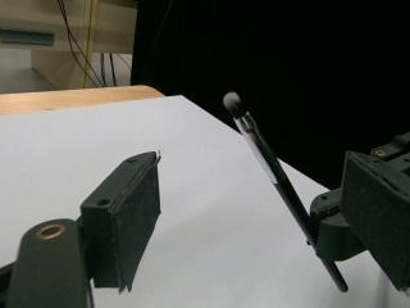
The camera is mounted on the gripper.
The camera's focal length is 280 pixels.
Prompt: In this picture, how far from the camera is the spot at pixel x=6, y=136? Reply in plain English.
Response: The camera is 13.3 inches from the spot at pixel x=6, y=136.

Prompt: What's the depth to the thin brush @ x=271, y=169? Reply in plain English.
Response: Its depth is about 3.8 inches.

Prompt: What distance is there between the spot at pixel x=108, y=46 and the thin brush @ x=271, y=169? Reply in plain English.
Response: Estimated: 67.3 inches.

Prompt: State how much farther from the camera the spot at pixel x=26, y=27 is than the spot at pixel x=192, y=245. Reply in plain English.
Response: Depth difference is 38.9 inches.

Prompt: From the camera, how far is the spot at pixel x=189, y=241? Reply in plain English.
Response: 11.2 inches.

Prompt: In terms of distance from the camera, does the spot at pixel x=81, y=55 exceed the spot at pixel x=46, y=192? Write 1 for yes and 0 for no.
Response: 1

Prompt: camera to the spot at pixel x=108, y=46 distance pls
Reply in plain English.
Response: It's roughly 62.7 inches from the lens.

